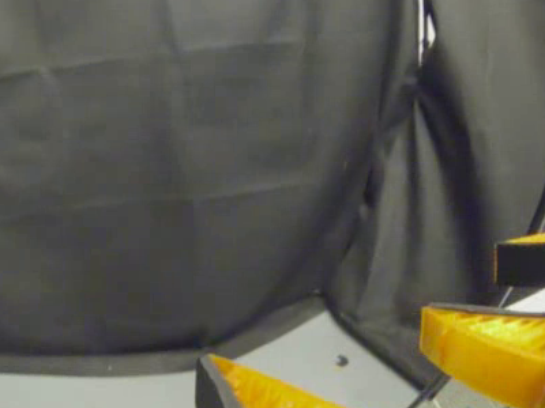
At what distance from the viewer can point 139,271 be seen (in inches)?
40.40

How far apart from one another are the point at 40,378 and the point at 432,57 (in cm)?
142.2

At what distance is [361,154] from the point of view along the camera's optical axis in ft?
3.853

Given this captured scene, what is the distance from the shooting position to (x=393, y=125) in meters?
1.170

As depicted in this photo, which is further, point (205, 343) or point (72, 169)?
point (205, 343)

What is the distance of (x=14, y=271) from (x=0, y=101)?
477 millimetres

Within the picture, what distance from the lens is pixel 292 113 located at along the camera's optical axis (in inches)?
39.62

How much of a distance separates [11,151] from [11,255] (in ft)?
0.970

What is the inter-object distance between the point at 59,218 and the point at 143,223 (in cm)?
19.4

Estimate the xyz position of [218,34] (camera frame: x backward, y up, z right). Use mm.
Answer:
(-874, 409, -94)

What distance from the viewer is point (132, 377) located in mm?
1101

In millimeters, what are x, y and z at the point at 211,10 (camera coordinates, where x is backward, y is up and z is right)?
(-851, 467, -101)

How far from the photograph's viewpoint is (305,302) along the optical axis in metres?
1.391

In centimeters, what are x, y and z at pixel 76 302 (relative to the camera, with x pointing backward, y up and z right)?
(-102.4, -30.4, -48.3)

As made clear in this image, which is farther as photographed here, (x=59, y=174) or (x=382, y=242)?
(x=382, y=242)

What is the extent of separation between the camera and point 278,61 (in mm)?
952

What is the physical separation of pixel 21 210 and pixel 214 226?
0.452 m

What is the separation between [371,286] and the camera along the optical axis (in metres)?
1.257

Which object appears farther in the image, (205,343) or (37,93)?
(205,343)

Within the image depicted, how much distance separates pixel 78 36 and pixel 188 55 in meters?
0.238

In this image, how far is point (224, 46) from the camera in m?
0.887
